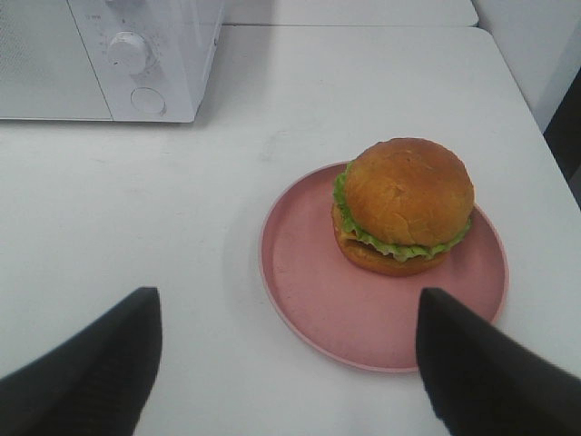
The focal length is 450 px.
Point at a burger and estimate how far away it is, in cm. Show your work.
Pixel: (404, 195)
Edges: (332, 207), (472, 207)
Size in the image = 472 - 332 = 140 px
Physical size ≈ 11.2 cm
Depth = focal length * physical size / size in the image = 450 * 11.2 / 140 = 36.0 cm
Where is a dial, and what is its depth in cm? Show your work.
Pixel: (130, 54)
Edges: (115, 68), (144, 39)
Size in the image = sqrt((144 - 115)^2 + (68 - 39)^2) = 41 px
Physical size ≈ 4.1 cm
Depth = focal length * physical size / size in the image = 450 * 4.1 / 41 = 45.0 cm
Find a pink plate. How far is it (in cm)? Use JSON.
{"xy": [356, 313], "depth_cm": 37.3}
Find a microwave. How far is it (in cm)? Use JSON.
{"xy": [82, 59], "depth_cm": 46.0}
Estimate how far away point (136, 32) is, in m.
0.434
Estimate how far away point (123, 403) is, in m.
0.094
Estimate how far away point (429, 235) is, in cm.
34.5
